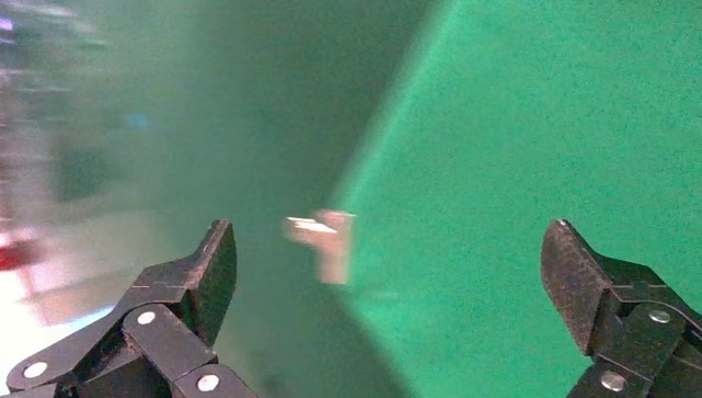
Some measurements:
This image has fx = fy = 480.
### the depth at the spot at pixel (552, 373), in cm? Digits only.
27.2

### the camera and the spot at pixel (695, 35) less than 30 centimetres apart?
Yep

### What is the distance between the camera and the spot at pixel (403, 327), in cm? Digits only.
34.7

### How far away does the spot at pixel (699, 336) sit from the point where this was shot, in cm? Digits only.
9.9

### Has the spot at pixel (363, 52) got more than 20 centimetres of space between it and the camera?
Yep

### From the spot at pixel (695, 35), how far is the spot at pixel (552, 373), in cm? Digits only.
18.8

